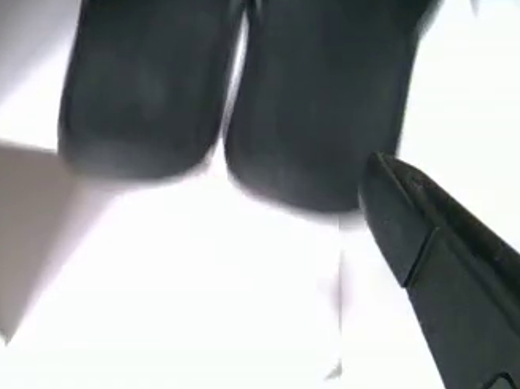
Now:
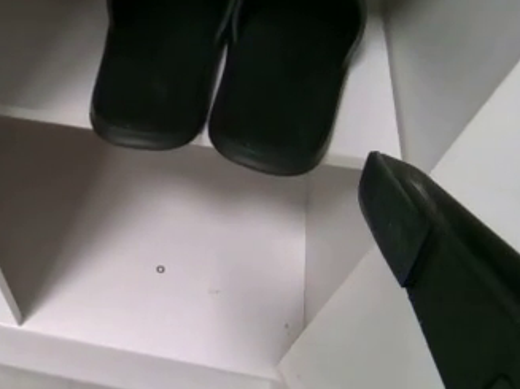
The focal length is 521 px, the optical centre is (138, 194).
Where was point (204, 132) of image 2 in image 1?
[217, 147]
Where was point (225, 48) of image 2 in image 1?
[244, 21]
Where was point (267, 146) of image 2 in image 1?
[309, 172]
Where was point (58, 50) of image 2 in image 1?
[15, 33]
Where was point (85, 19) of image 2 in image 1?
out of view
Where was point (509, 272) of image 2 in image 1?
on the gripper
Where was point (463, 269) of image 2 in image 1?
on the gripper
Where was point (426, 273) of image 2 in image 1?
on the gripper
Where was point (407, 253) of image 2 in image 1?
on the gripper
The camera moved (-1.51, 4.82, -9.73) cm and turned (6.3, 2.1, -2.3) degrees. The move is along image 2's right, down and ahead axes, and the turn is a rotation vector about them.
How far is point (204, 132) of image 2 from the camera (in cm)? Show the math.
Match in image 1: (217, 147)
Lens distortion: small
Corrected for the turn = (217, 147) rotated by (-6.3, -2.1, 2.3) degrees = (198, 207)
Shift in y = 207 - 132 = 75 px
Pixels from centre = 207 - 194 = 13 px
Depth = (focal length * move down - pixels from centre * move ahead) / shift = (521 * 4.82 - 13 * (-9.73)) / 75 = (2511.22 - (-126.49)) / 75 = 2637.71 / 75 = 35.2 cm
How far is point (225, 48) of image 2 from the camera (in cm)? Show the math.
Match in image 1: (244, 21)
Lens distortion: small
Corrected for the turn = (244, 21) rotated by (-6.3, -2.1, 2.3) degrees = (227, 87)
Shift in y = 87 - 48 = 39 px
Pixels from centre = 87 - 194 = -107 px
Depth = (focal length * move down - pixels from centre * move ahead) / shift = (521 * 4.82 - (-107) * (-9.73)) / 39 = (2511.22 - 1041.11) / 39 = 1470.11 / 39 = 37.7 cm
